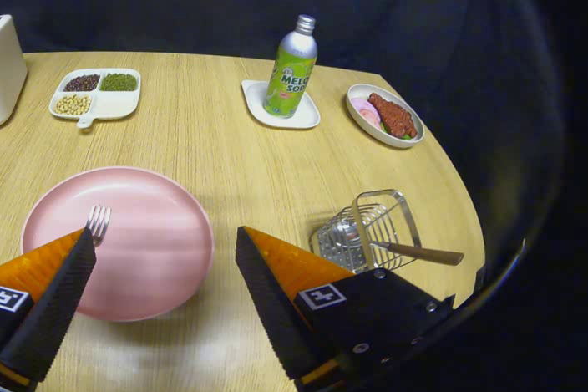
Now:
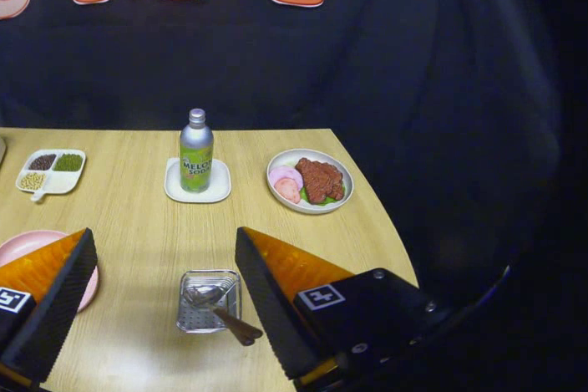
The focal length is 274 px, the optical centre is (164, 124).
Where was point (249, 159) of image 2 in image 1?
[321, 90]
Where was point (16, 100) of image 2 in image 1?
[34, 28]
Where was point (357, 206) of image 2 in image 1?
[427, 148]
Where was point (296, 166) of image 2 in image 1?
[370, 100]
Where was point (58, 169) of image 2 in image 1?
[106, 89]
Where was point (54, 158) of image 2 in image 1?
[98, 78]
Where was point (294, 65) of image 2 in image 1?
[350, 9]
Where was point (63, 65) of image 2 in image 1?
out of view
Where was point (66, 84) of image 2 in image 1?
[104, 5]
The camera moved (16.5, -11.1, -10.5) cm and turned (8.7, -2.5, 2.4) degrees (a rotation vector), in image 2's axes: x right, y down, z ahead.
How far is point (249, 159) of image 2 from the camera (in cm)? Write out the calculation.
In image 1: (321, 90)
Lens distortion: too large to triangulate
Estimated depth ≈ 62.8 cm
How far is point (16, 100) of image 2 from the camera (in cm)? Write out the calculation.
In image 1: (34, 28)
Lens distortion: too large to triangulate
Estimated depth ≈ 88.2 cm
